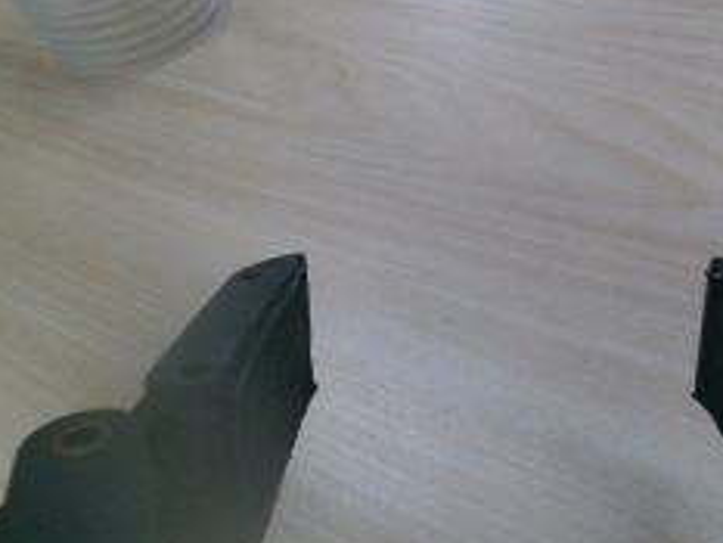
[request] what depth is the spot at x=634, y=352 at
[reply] Around 14.2 cm
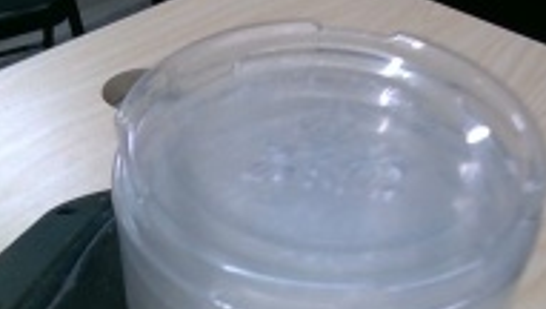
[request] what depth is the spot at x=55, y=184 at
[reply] Around 33.8 cm
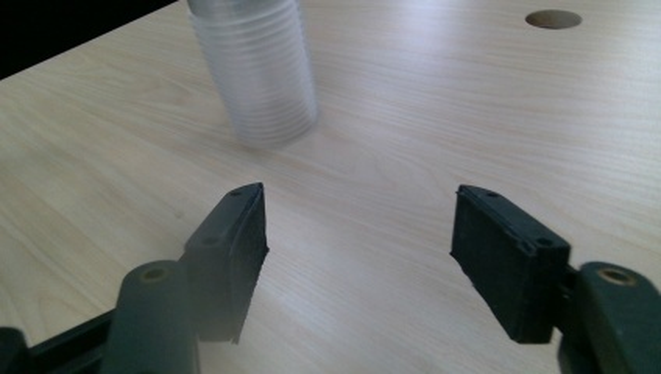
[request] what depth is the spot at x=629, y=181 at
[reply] Around 18.8 cm
